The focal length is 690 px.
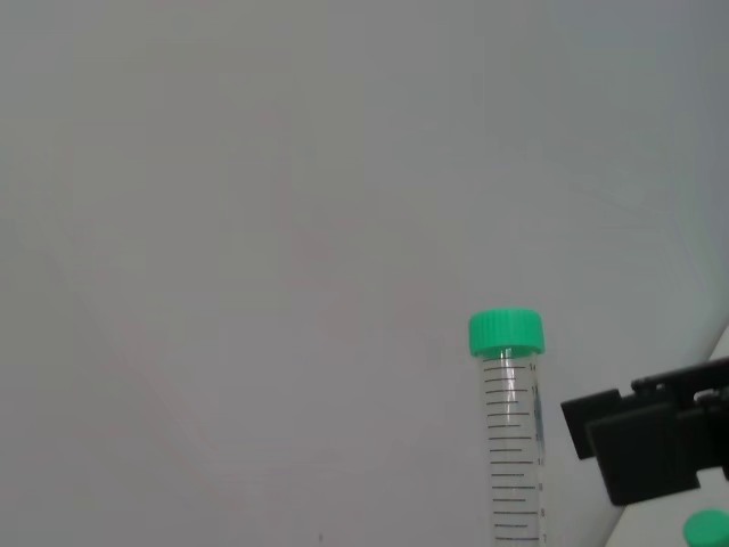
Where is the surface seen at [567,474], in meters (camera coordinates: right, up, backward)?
(0.144, -0.136, -0.479)

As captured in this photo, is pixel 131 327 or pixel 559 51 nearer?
pixel 131 327

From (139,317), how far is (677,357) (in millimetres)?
450

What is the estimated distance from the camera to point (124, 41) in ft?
1.13

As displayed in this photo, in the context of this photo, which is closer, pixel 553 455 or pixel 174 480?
pixel 174 480

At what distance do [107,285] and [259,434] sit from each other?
107 millimetres

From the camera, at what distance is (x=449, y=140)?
1.522ft

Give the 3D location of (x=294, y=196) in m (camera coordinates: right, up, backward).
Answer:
(-0.035, 0.045, -0.390)

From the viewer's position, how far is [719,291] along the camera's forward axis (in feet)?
2.07

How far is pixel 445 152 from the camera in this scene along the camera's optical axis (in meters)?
0.46

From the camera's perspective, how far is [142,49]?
0.35 metres

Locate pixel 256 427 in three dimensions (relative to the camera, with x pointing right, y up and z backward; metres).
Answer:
(-0.052, -0.078, -0.359)

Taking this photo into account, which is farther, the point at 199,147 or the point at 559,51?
the point at 559,51

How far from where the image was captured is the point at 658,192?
595mm

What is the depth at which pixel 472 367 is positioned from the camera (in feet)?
1.47

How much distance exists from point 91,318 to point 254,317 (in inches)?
3.21

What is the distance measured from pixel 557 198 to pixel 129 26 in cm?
32.3

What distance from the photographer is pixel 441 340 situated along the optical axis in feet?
1.43

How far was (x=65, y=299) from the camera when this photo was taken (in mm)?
317

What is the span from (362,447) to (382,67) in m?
0.23

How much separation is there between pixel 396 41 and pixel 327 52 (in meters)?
0.06
